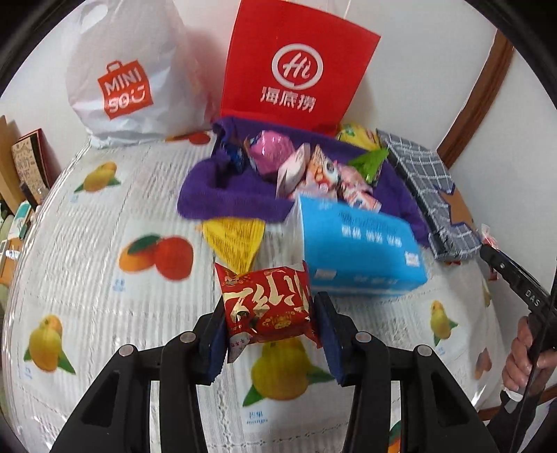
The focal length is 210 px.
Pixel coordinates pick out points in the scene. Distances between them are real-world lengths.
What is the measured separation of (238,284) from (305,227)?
0.101m

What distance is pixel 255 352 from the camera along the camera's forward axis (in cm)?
16.7

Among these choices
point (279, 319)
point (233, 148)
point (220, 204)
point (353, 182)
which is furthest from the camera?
point (353, 182)

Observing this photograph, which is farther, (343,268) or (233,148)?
(233,148)

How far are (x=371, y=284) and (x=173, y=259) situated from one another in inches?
7.71

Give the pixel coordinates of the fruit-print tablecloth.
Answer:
[86, 272]

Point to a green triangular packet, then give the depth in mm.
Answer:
(370, 163), 304 mm

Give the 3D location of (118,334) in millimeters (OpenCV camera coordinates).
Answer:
(-139, 83, 141)

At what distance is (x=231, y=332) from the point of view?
92mm

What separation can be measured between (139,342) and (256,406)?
11.2 cm

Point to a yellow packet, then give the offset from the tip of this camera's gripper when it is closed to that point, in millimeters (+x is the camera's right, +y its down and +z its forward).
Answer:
(235, 240), offset (-33, -36, 49)

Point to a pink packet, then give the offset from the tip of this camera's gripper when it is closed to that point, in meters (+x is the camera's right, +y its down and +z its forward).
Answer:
(270, 152), offset (-0.005, -0.147, 0.120)

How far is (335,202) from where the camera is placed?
21.3 centimetres

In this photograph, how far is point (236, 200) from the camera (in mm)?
217

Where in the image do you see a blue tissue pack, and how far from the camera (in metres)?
[362,251], 0.184 metres

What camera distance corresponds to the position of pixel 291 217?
22.4 centimetres

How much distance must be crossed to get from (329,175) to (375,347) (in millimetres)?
217

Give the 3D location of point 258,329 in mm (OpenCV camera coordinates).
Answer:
(-8, 40, 93)

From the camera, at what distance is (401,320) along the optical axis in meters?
0.218

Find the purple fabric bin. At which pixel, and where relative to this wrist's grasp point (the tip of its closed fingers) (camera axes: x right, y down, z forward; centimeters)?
(222,195), offset (-5.4, -8.3, 8.3)

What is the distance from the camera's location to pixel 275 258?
22.8 centimetres

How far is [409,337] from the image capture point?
205 mm

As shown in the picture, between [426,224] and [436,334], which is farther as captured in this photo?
[426,224]
